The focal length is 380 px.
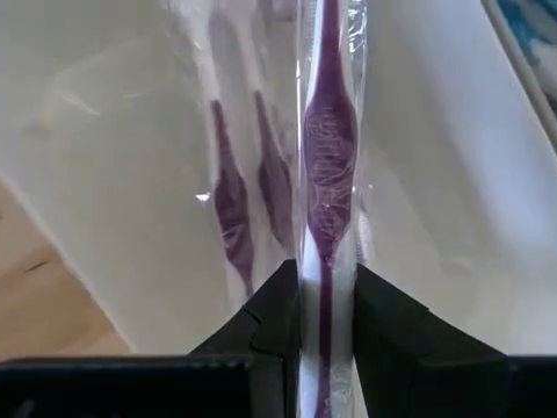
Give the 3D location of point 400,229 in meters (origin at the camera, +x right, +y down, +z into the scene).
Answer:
(0.054, 0.009, 0.164)

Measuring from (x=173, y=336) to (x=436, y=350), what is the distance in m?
0.121

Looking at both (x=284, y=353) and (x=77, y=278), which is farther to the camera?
(x=77, y=278)

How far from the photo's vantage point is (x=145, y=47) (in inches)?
6.06

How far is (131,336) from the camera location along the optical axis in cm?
15.6

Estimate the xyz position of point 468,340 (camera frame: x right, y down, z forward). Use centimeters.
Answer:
(3.2, 2.2, 6.2)

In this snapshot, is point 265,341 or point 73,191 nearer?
point 265,341

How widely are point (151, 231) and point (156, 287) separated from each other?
2.3cm

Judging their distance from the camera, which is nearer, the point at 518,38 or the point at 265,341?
the point at 265,341

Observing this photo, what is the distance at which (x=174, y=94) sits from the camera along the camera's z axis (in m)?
0.152

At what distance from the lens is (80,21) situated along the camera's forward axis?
0.153 m

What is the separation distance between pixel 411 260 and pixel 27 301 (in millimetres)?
159

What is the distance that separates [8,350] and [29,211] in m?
0.054

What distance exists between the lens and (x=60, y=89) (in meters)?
0.150

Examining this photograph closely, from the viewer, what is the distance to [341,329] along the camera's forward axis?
0.087m

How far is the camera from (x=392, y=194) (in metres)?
0.163

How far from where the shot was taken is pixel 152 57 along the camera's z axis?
0.152 metres
